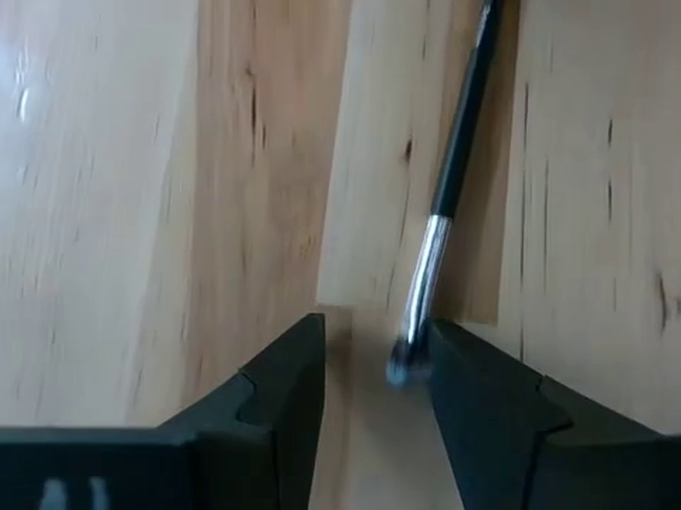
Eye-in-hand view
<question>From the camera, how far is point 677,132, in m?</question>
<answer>0.106 metres</answer>
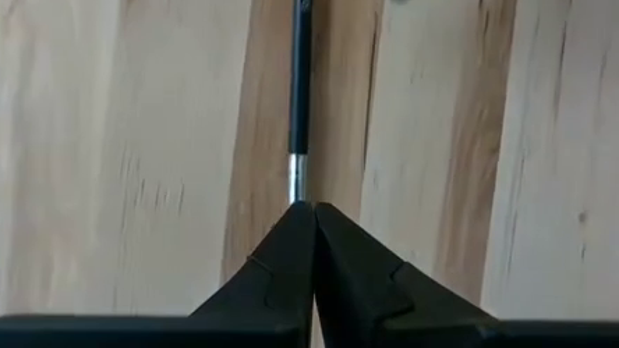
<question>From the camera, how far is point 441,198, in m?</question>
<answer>0.151 metres</answer>
